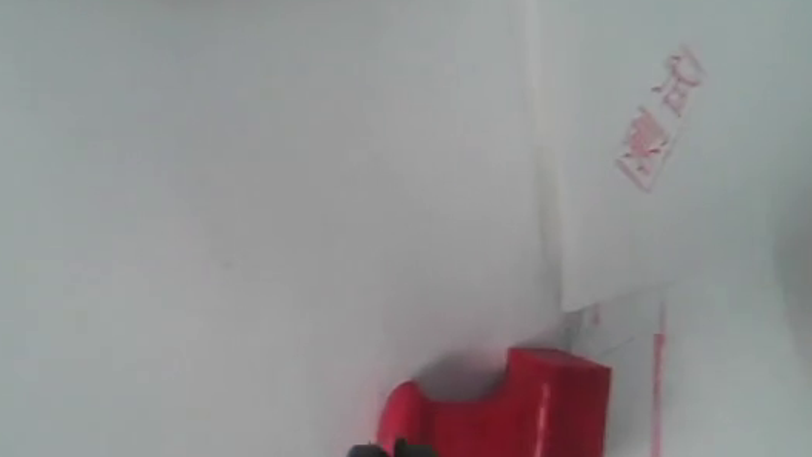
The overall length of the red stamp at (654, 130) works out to 1.6 in.
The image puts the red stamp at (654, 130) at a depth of 8.1 in.
